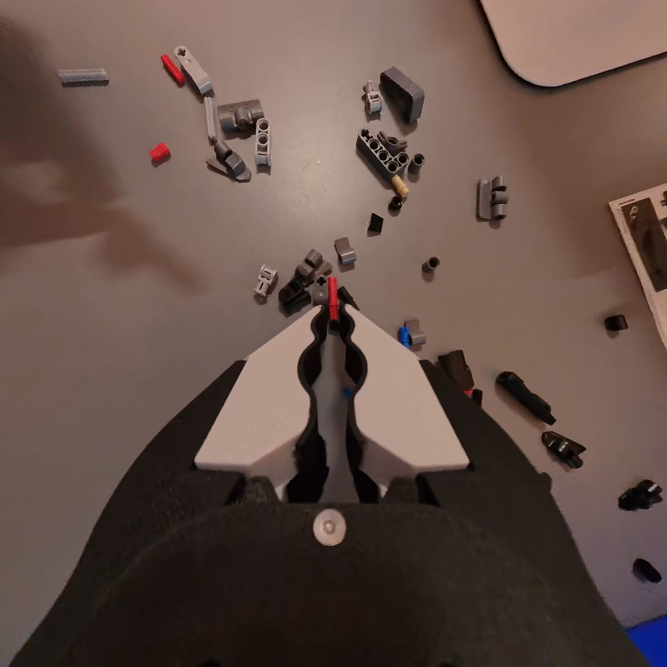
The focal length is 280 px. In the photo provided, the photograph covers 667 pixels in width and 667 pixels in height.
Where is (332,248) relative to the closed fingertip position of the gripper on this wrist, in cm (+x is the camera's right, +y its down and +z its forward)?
(-0.1, -3.3, 0.7)

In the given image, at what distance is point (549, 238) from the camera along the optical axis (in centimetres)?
16.9

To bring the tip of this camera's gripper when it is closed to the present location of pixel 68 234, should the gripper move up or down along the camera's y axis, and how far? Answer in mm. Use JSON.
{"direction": "up", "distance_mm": 37}

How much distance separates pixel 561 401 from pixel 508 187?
0.131 metres

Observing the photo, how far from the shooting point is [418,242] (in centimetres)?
16.3

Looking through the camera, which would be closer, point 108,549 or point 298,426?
point 108,549

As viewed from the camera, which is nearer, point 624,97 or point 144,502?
point 144,502

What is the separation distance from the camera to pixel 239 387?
8.3 cm

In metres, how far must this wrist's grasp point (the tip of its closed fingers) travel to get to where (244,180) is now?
0.087

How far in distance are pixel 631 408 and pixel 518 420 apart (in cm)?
7.0

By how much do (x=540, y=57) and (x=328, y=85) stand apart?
5.24 inches

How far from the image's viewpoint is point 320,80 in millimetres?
164

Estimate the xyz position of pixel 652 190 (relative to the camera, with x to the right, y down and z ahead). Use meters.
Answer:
(0.201, -0.090, 0.176)

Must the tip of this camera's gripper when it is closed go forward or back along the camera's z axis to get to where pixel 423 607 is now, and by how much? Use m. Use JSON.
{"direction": "back", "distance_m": 0.112}

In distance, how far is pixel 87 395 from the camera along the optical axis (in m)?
0.143

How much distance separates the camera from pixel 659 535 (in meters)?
0.161

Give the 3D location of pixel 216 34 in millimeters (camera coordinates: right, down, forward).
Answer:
(-67, -172, 161)

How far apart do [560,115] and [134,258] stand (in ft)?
0.878

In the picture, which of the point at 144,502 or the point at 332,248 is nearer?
the point at 144,502

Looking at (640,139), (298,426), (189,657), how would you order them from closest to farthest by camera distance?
(189,657), (298,426), (640,139)

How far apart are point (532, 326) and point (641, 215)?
0.336ft

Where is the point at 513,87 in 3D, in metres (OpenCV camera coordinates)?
(0.112, -0.153, 0.174)

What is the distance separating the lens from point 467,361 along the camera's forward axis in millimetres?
161

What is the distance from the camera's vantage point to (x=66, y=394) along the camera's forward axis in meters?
0.142

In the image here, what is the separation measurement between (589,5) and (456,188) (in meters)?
0.152

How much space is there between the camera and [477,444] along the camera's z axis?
0.068 metres

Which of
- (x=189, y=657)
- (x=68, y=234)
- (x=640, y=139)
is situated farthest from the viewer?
(x=640, y=139)
